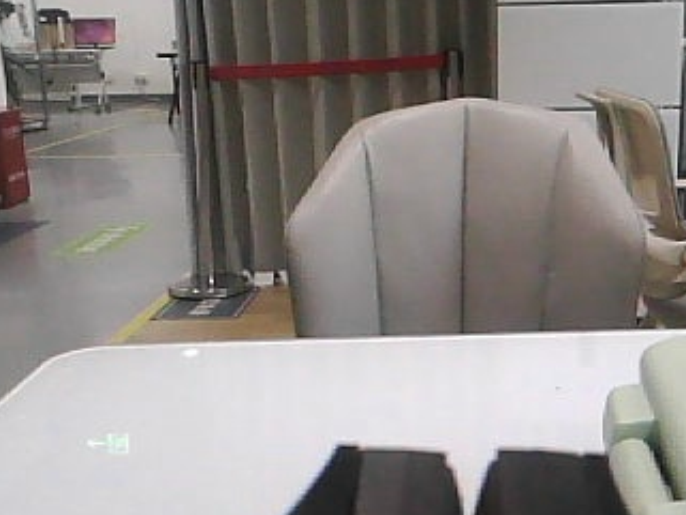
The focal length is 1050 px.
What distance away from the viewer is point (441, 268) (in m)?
1.52

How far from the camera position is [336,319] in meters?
1.48

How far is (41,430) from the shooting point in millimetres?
787

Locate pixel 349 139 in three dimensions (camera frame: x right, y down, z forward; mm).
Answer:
(10, -171, 1551)

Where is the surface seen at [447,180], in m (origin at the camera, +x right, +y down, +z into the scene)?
(0.152, -0.112, 1.524)

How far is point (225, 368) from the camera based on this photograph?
2.953 feet

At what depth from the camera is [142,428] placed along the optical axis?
77.6 cm

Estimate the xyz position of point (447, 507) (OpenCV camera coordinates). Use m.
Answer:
(0.010, 0.024, 0.101)

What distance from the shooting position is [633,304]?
53.85 inches

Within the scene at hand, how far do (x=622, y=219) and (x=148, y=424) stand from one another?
0.80 m

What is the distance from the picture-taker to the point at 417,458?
4.34 inches

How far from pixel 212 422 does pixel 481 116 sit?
88.0 centimetres

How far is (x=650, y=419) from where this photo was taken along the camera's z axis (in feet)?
1.62

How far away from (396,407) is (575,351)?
0.632 feet

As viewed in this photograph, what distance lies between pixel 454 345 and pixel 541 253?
567mm

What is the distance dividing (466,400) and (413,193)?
745 mm

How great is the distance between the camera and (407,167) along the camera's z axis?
1.52 meters
